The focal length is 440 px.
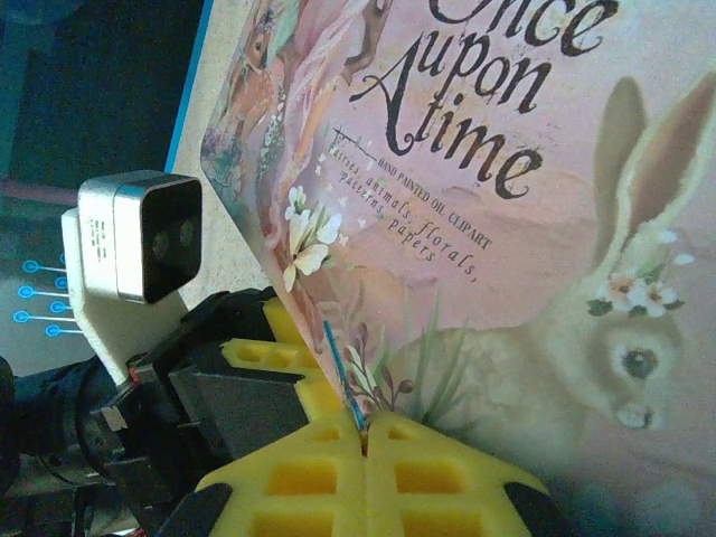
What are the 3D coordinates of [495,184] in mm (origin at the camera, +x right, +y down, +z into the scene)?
(28, -18, 91)

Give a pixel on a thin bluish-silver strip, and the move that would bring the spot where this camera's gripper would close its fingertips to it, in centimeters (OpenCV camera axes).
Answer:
[341, 370], offset (-0.6, -0.8, 2.6)

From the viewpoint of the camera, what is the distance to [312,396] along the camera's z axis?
0.129 meters

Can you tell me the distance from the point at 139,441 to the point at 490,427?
124mm

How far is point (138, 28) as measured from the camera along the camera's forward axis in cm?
57.2

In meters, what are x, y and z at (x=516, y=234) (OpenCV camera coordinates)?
(0.030, -0.008, 0.085)

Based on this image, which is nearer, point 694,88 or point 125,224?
point 694,88

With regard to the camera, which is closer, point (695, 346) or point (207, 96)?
point (695, 346)

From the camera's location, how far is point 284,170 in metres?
0.161

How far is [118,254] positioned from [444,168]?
0.371 feet

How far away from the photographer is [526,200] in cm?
8.4

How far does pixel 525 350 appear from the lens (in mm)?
80

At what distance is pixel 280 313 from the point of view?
0.183 m

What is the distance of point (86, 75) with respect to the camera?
557 mm

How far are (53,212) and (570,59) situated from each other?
676 mm

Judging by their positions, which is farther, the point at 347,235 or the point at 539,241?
the point at 347,235

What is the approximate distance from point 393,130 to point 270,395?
8.7cm

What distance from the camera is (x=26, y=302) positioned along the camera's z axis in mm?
598
